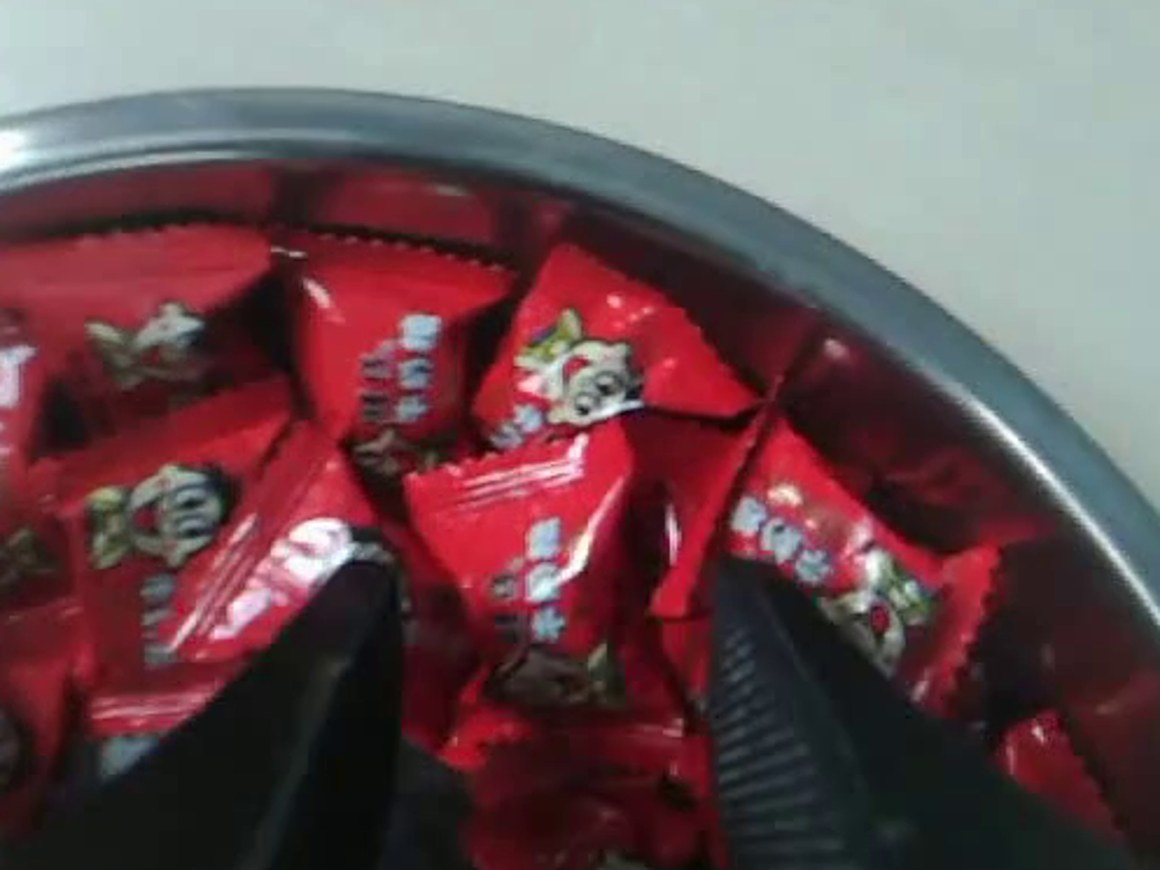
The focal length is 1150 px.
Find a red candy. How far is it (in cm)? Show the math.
Pixel: (127, 306)
Edges: (117, 234), (138, 415)
Size in pixels = sqrt((138 - 117)**2 + (415 - 234)**2) = 182 px
Physical size ~ 2.1 cm
Distance from the camera = focal length * physical size / size in pixels = 1150 * 2.1 / 182 = 13.3 cm
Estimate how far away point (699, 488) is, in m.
0.132
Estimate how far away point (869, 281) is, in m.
0.125
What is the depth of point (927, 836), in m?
0.070
